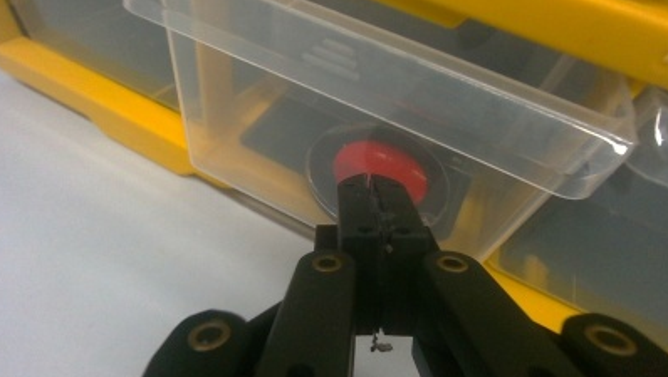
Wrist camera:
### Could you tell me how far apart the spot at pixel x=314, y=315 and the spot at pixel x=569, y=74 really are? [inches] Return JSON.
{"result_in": 3.1}

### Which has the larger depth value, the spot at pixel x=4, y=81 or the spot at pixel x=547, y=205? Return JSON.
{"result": "spot at pixel x=4, y=81"}

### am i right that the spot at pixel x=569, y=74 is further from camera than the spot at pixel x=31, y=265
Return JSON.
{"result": false}

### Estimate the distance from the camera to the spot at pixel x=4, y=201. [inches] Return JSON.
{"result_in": 5.9}

